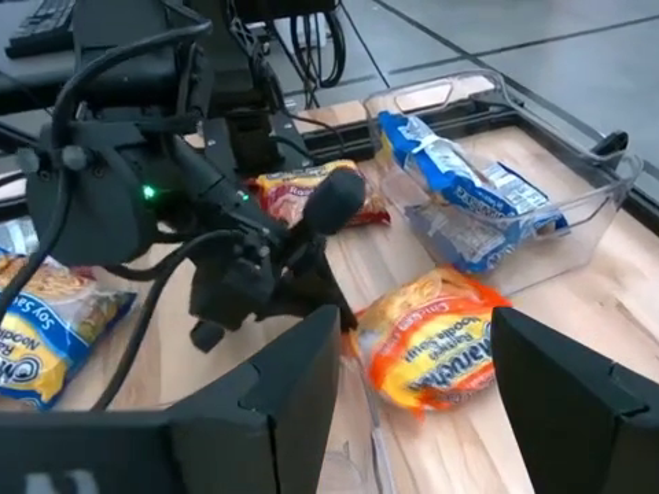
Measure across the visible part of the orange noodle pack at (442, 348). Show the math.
Real span ≈ 10.0 cm
Edge pixels: (409, 284), (468, 397)
Span in the image = √((468 - 409)² + (397 - 284)²) = 127 px
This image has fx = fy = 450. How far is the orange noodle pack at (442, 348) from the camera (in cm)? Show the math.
Depth = focal length · real span / span in the image = 450 · 10.0 / 127 = 35.4 cm
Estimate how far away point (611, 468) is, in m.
0.060
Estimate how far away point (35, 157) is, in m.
0.216
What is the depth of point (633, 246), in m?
0.441
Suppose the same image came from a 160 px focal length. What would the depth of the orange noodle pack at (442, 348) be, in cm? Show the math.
Depth = focal length · real span / span in the image = 160 · 10.0 / 127 = 12.6 cm
